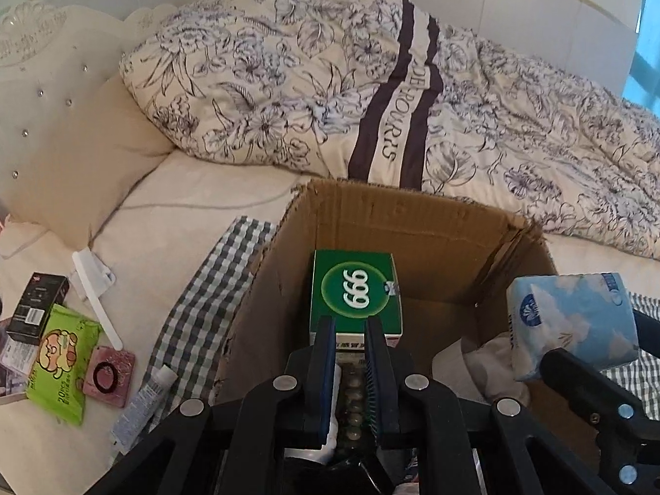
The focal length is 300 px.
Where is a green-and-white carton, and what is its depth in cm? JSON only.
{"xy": [355, 285], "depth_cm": 26.5}
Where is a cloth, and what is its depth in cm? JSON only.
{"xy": [338, 79], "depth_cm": 59.2}
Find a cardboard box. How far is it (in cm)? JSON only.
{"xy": [458, 254], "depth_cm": 29.0}
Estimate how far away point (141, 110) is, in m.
0.495
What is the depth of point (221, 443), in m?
0.062
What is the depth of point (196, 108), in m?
0.499
